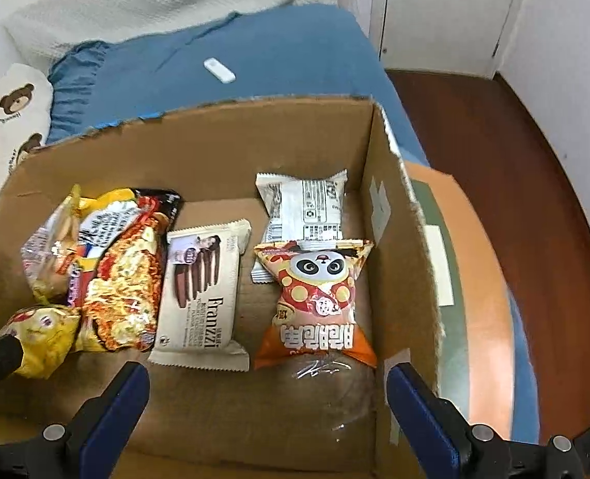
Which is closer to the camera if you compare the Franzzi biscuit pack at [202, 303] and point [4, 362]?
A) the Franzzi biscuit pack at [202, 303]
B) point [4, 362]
B

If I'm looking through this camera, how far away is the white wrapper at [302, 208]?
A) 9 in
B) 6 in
A

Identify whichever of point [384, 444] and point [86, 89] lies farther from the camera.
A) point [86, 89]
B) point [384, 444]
A

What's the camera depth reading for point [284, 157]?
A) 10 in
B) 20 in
A

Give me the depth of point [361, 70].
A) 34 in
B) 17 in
A

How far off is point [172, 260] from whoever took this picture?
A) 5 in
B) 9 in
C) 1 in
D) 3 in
B

